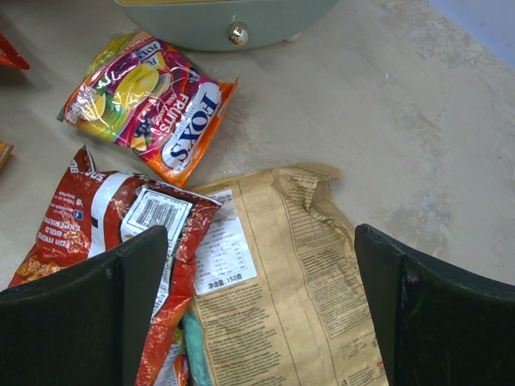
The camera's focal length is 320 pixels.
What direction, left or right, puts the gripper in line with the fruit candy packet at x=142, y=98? left
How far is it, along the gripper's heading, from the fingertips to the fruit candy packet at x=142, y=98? 19.5 cm
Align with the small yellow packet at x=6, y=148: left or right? left
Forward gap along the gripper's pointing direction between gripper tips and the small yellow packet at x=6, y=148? 14.5 cm
